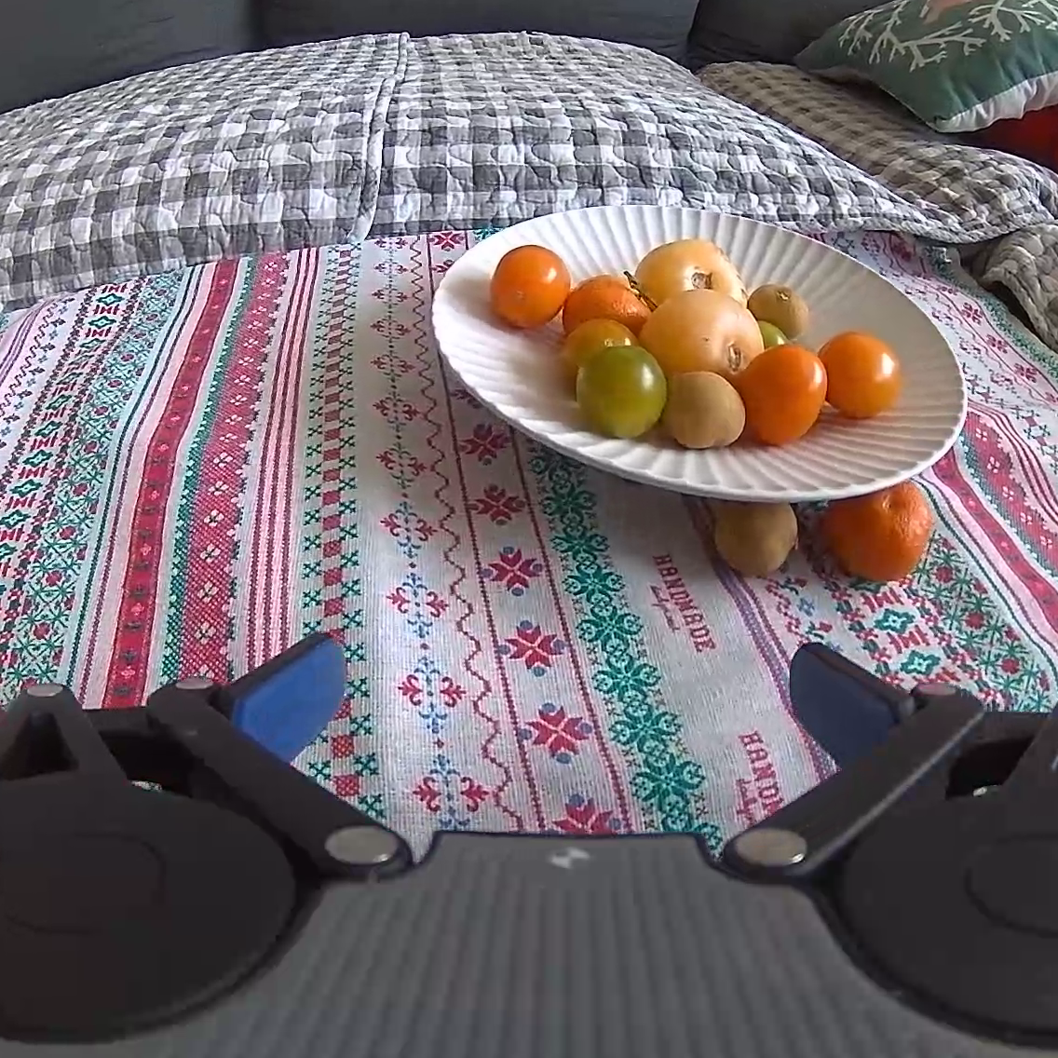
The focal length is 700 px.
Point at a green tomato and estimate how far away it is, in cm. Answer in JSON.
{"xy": [622, 390], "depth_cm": 21.5}
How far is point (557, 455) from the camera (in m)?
0.25
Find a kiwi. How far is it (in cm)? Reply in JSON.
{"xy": [754, 537], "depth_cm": 21.3}
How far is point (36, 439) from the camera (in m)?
0.24
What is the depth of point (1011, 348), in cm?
35.4
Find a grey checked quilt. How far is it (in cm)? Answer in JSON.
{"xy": [310, 137], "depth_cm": 35.3}
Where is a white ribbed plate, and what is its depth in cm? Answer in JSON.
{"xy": [487, 370], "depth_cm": 23.7}
